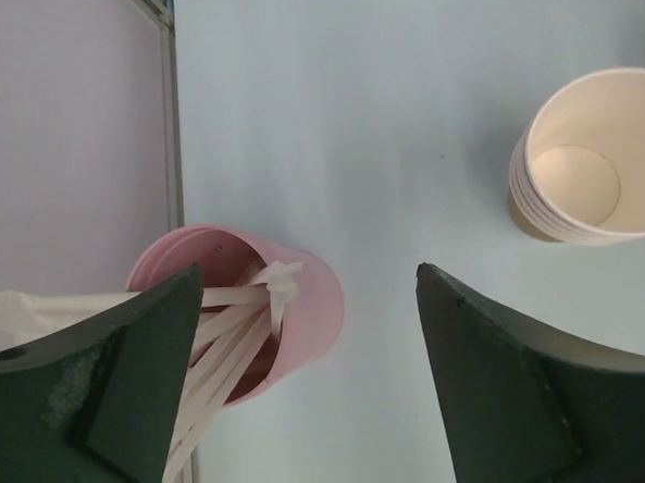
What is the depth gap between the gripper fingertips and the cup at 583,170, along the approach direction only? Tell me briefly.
The cup at 583,170: 13.3 cm.
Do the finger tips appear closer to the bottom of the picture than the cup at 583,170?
Yes.
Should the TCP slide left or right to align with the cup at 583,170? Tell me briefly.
right
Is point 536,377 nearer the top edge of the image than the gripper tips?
No.
